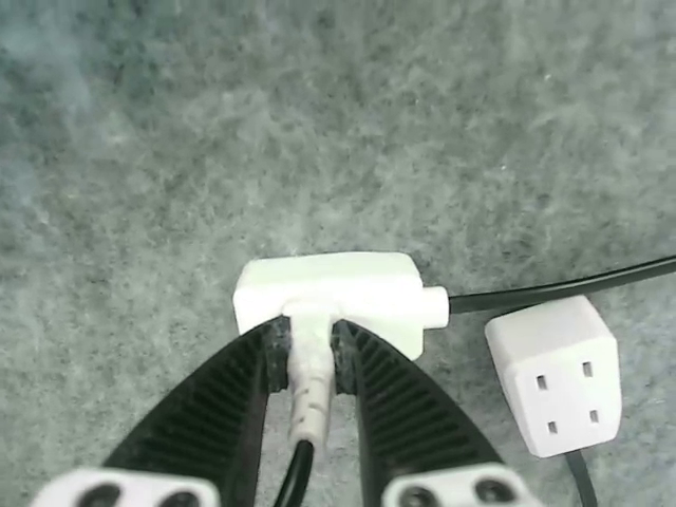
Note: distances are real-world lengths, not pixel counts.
Next, the distance between the spot at (310, 377) and the spot at (390, 383).
Approximately 2.2 cm.
Compute the depth of the white plug at (308, 404) in camera coordinates.
Approximately 11.1 cm.
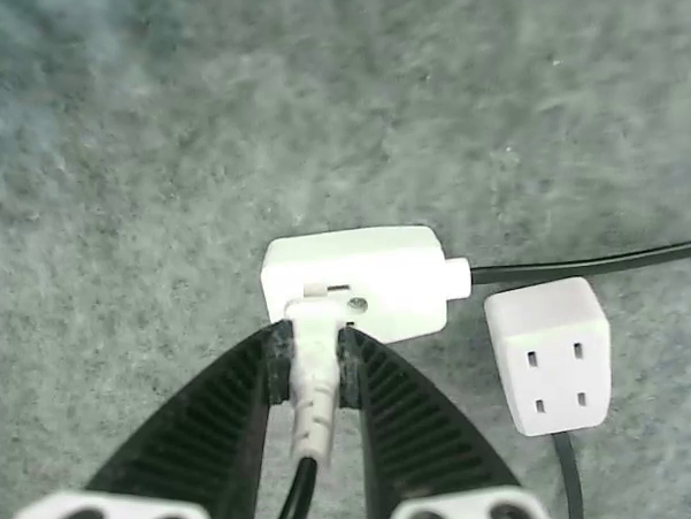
Next, the distance between the spot at (36, 97) and the spot at (547, 79).
Approximately 13.4 cm.
Compute the depth of the white outlet socket at (356, 284) in camera coordinates.
Approximately 14.1 cm.
